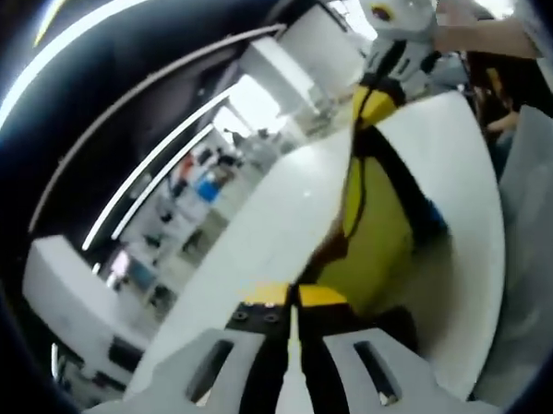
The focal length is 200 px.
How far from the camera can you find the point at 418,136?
1.428 ft

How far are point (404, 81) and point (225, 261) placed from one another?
0.847m

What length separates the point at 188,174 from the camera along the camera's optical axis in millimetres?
5925

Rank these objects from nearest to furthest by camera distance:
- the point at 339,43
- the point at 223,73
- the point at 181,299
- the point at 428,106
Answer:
1. the point at 428,106
2. the point at 181,299
3. the point at 339,43
4. the point at 223,73

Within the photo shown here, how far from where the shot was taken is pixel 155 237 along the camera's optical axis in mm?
5158

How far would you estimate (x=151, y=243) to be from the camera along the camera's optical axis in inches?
200.59

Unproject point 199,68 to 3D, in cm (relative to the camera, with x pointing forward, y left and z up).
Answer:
(283.9, 151.7, 258.4)

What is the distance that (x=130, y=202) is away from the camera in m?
5.100

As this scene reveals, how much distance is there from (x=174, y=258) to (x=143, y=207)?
4793 millimetres

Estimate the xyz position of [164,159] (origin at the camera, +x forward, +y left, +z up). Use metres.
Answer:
(5.493, 3.636, 1.471)

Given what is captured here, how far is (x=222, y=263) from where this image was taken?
0.828 meters

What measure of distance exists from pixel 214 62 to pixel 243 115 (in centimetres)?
255.8

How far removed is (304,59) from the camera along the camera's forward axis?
3.877 meters

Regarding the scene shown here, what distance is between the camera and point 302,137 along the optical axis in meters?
3.240

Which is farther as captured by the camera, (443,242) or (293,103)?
(293,103)

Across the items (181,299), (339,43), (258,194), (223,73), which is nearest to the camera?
(181,299)

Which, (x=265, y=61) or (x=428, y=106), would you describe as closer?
(x=428, y=106)

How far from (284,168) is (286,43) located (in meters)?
4.676

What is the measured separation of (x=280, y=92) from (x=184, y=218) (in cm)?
364.0

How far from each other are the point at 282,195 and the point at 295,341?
63.8 centimetres

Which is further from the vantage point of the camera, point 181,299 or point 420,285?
point 181,299

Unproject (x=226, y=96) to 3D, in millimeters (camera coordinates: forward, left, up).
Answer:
(5100, 1555, 3286)

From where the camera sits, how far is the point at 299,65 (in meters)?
4.066
